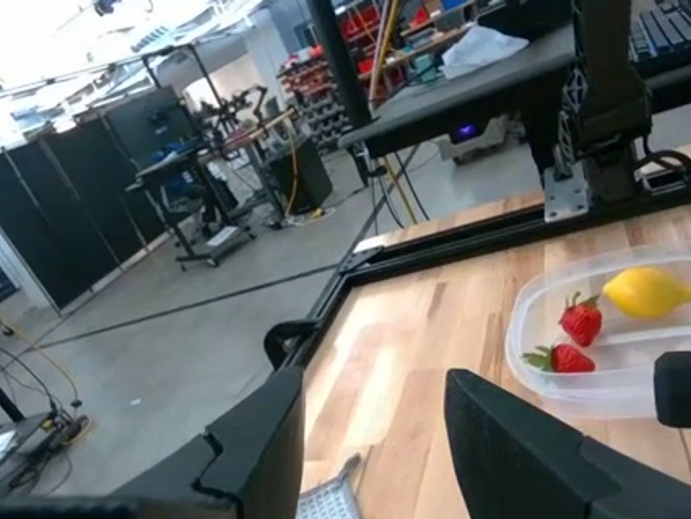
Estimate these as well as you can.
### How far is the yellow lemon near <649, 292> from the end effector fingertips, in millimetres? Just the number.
415

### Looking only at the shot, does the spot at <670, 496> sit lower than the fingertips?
yes

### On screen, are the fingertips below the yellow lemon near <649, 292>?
yes

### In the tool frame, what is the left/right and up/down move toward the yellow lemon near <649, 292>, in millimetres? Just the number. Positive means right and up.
(256, -87)

